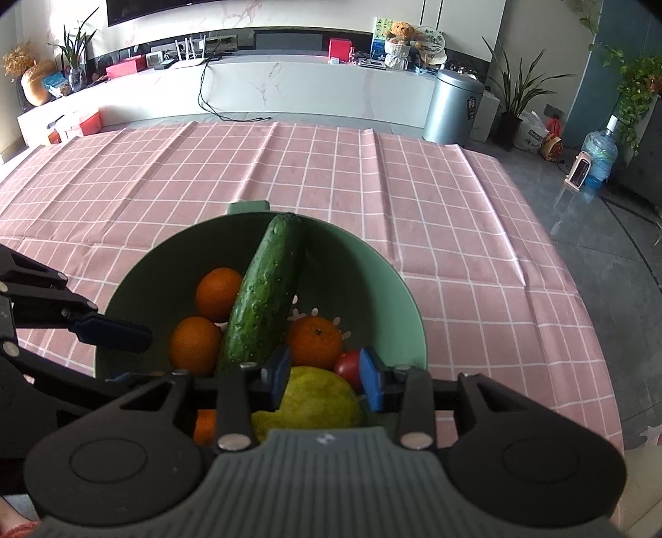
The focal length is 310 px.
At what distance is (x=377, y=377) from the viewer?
0.100m

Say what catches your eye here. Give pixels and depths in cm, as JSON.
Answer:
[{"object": "pink checked tablecloth", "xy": [372, 186], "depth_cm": 39.4}, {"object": "long cucumber", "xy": [265, 298], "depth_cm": 19.2}, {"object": "yellow pear", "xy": [315, 402], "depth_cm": 15.7}]

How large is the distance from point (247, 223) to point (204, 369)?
0.356ft

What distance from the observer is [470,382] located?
0.266 feet

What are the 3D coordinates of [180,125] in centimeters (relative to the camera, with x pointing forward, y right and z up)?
(50.7, -28.7, 30.3)

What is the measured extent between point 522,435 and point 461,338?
0.731ft

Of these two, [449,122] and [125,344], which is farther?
[449,122]

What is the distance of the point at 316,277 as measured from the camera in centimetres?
24.2

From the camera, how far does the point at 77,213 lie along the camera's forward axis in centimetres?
33.0

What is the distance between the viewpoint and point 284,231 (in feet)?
0.665

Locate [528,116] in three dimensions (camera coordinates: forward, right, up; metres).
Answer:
(1.470, 1.291, 1.041)

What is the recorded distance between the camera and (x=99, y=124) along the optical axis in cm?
140.4

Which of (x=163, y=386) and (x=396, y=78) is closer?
(x=163, y=386)

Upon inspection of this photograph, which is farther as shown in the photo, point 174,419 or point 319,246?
point 319,246

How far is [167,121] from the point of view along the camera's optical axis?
1.444m

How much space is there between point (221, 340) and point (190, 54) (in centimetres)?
193.3

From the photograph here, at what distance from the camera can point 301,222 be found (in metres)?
0.212

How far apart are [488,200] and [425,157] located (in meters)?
0.134
